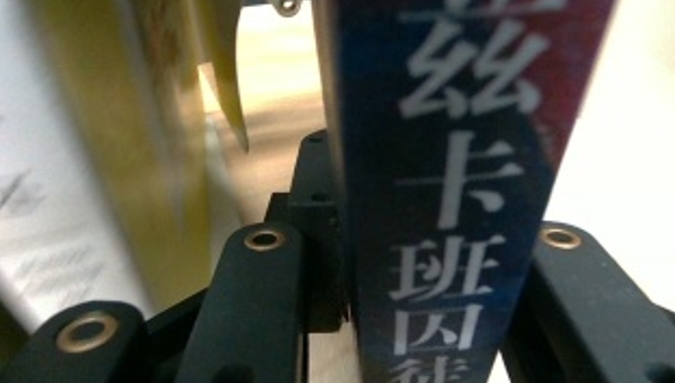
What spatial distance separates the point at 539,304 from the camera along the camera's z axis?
0.223 feet

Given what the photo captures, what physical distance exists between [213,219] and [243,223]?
1.2 cm

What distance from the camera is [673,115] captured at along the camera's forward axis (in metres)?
0.238

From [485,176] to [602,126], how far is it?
21.8cm

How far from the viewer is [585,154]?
21.1cm

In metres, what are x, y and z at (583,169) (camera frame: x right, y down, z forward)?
(0.109, -0.010, 0.204)

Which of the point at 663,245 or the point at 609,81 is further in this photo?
the point at 609,81

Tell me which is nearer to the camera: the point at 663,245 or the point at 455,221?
the point at 455,221

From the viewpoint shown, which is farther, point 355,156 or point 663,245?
point 663,245

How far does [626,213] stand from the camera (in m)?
0.186

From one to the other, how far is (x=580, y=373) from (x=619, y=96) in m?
0.243

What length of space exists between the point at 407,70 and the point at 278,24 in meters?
0.279

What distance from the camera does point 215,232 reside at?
0.180 meters

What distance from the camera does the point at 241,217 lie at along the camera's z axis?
0.184 meters

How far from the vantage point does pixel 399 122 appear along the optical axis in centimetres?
4.3

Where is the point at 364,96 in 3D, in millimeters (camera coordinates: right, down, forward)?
(2, -8, 42)

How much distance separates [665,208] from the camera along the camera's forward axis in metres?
0.189
